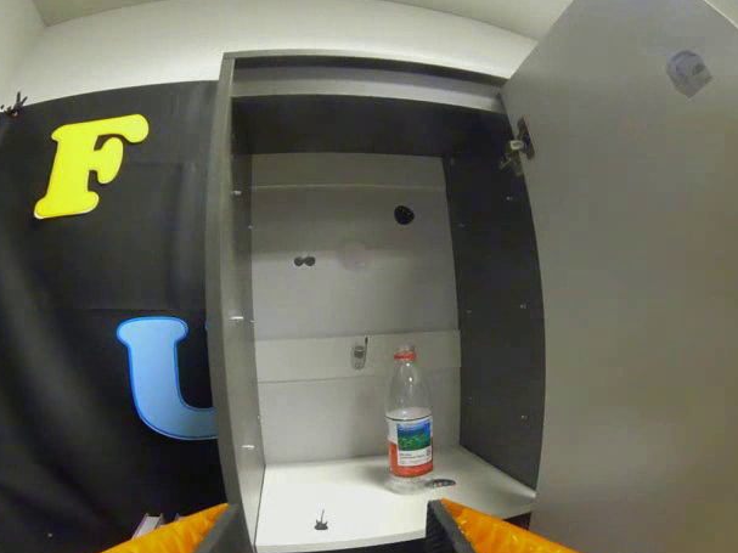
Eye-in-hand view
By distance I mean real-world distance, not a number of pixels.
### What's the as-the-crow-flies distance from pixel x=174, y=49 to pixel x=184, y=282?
0.808 m

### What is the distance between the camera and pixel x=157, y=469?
0.612 m

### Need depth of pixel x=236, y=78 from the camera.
0.373 m

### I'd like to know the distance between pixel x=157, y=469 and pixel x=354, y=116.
0.807 m

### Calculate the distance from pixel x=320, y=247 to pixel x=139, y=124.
0.619 m

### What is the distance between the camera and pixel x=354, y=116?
0.472 m

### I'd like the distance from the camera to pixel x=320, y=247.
0.612 m

